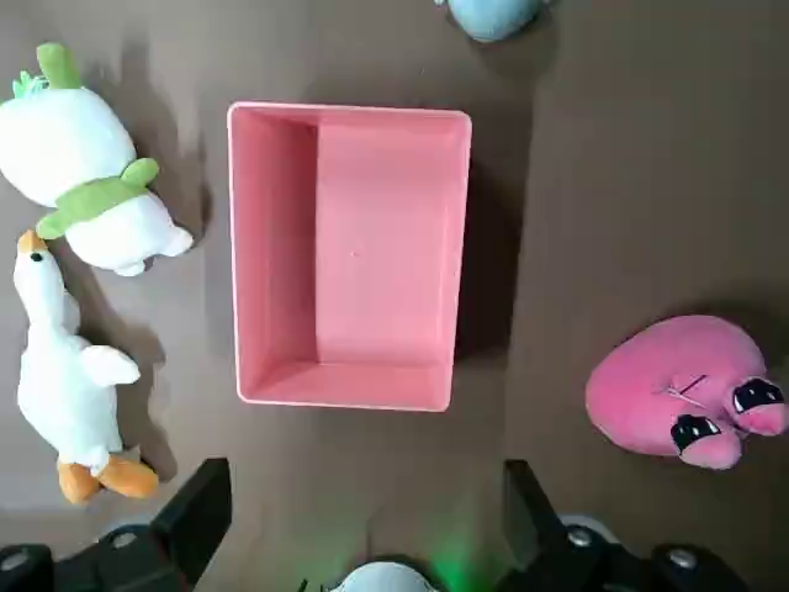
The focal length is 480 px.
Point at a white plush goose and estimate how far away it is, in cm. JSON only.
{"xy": [69, 376], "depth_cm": 57.1}
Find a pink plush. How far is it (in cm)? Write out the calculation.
Position in the image: (683, 389)
Opposite edges: (618, 444), (758, 350)
Apparent size = sqrt((758 - 618)**2 + (444 - 350)**2) = 169 px
Actual size ~ 18.3 cm
Distance = focal length * actual size / apparent size = 480 * 18.3 / 169 = 52.0 cm
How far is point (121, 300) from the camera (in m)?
0.622
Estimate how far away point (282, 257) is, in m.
0.582
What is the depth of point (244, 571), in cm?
71.5
